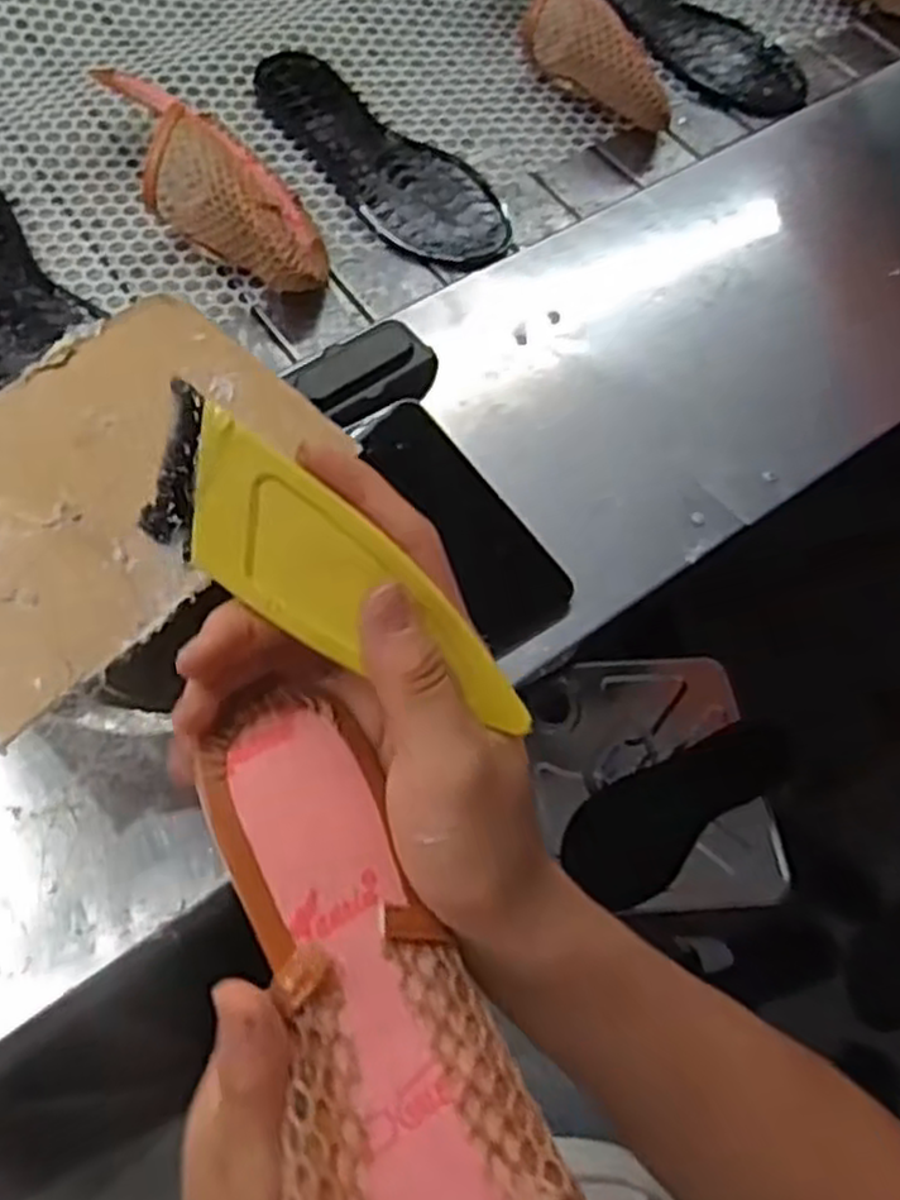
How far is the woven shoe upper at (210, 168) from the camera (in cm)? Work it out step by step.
Opposite edges: (90, 75), (327, 285)
Real size ≈ 22.0 cm
Size in the image = √((327 − 90)² + (285 − 75)²) = 317 px
Focal length ≈ 910 px
Depth = focal length × real size ÷ size in the image = 910 × 22.0 ÷ 317 = 63.2 cm
